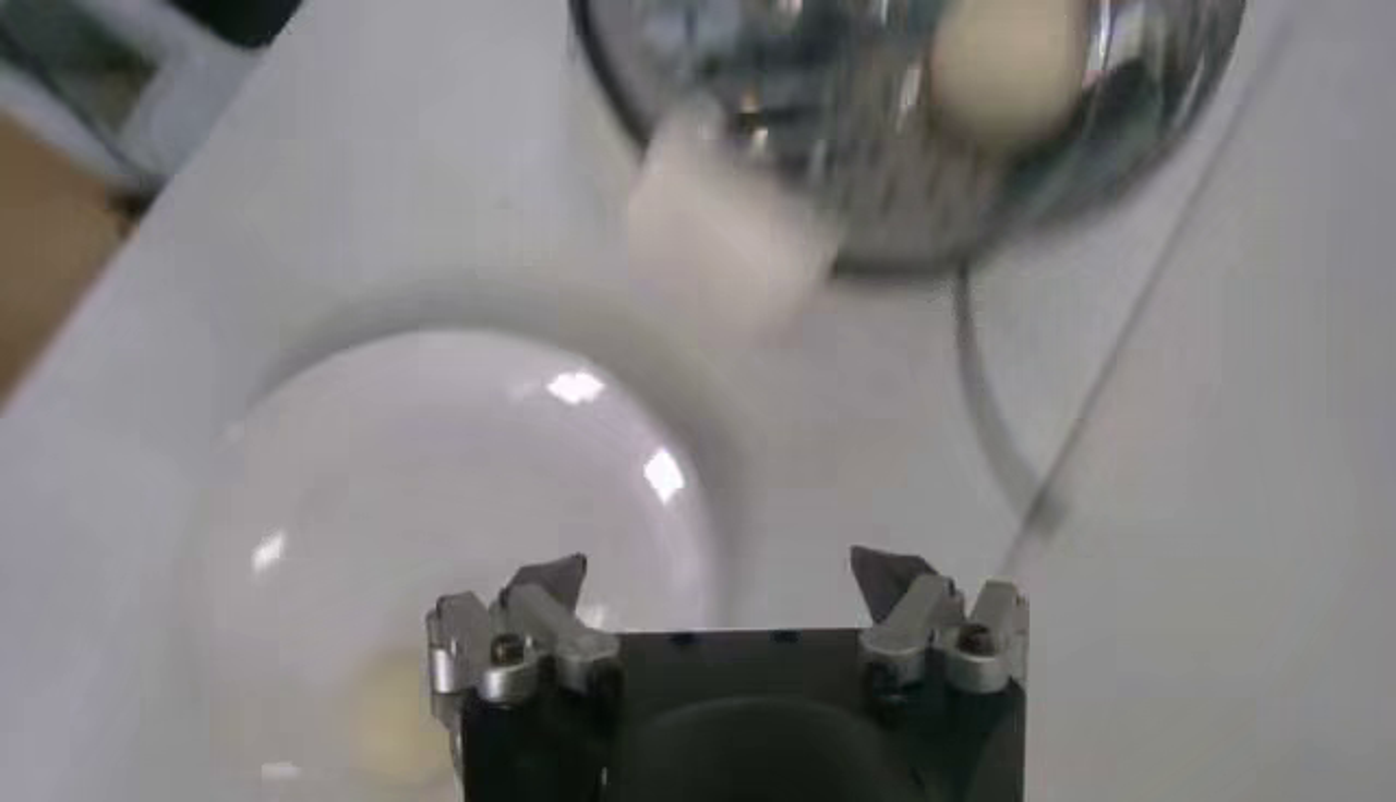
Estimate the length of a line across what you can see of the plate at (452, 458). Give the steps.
True size ≈ 29.0 cm
Edge pixels: (206, 677), (649, 415)
Size in pixels = √((649 - 206)² + (677 - 415)²) = 515 px
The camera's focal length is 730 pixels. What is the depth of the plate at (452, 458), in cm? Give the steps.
Depth = focal length · true size / size in pixels = 730 · 29.0 / 515 = 41.1 cm
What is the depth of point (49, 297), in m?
1.069
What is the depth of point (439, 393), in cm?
43.3
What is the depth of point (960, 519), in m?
0.521
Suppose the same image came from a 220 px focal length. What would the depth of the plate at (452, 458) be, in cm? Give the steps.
Depth = focal length · true size / size in pixels = 220 · 29.0 / 515 = 12.4 cm
